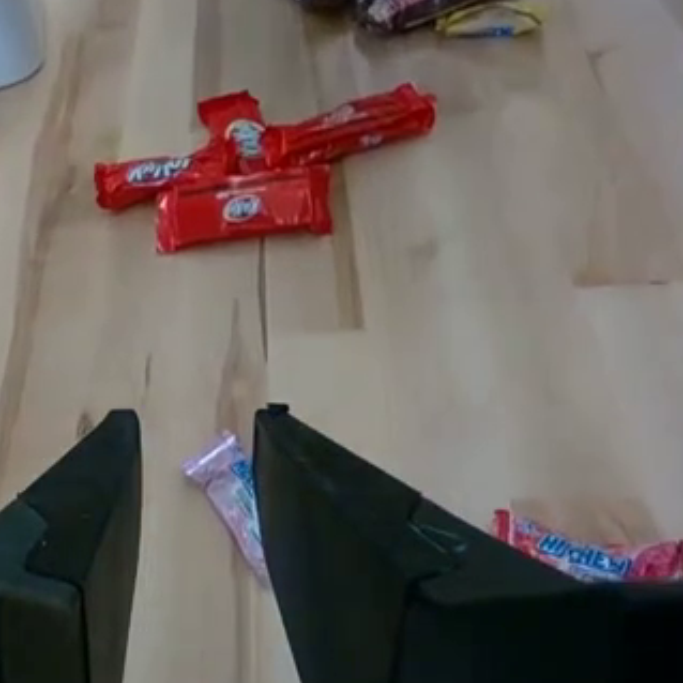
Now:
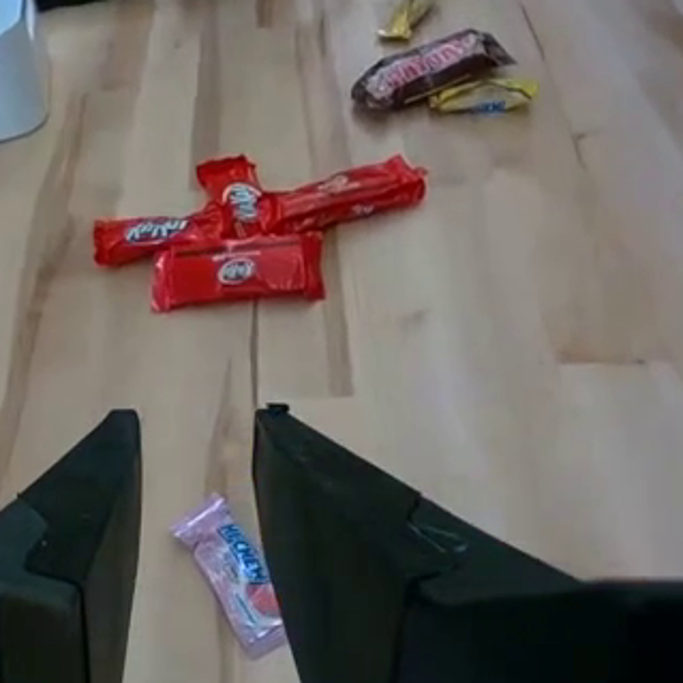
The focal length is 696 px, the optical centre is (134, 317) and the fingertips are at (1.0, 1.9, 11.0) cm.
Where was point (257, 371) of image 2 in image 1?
[266, 309]
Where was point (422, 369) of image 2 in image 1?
[434, 299]
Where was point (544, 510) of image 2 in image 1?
[557, 436]
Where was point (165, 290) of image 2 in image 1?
[170, 230]
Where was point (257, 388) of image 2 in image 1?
[266, 326]
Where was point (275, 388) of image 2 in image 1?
[283, 325]
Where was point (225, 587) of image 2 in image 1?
[239, 522]
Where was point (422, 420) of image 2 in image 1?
[434, 350]
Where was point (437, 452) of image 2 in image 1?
[449, 380]
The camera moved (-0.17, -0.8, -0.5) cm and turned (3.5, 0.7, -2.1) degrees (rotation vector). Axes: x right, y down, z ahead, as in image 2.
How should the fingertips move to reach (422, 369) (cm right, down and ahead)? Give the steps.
Match in image 1: (434, 299)
Lens distortion: small
Corrected for the turn = (434, 299) rotated by (-3.5, -0.7, 2.1) degrees = (424, 352)
Disparity in y = 352 - 369 = -17 px
Pixels from centre = 352 - 317 = 35 px
Depth = (focal length * move down - pixels from centre * move ahead) / disparity = (696 * (-0.8) - 35 * (-0.5)) / (-17) = (-556.8 - (-17.5)) / (-17) = -539.3 / (-17) = 31.7 cm
Right of the camera = (x - centre x) * depth / focal length = (422 - 134) * 31.7 / 696 = 13.1 cm
Down from the camera = (y - centre y) * depth / focal length = (369 - 317) * 31.7 / 696 = 2.4 cm
Offset = (right, down, depth) - fingertips = (13.1, 2.4, 31.7) - (1.0, 1.9, 11.0) = (12.1, 0.5, 20.7) cm
Between the fingers? no
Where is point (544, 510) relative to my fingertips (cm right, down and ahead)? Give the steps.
Match in image 1: (557, 436)
Lens distortion: small, but there's too little parallax to triangulate reliably
Depth ~ 26.4 cm
Right of the camera ~ 15.8 cm
Down from the camera ~ 7.4 cm
Offset = (right, down, depth) - fingertips = (15.8, 7.4, 26.4) - (1.0, 1.9, 11.0) = (14.8, 5.5, 15.4) cm
Between the fingers? no
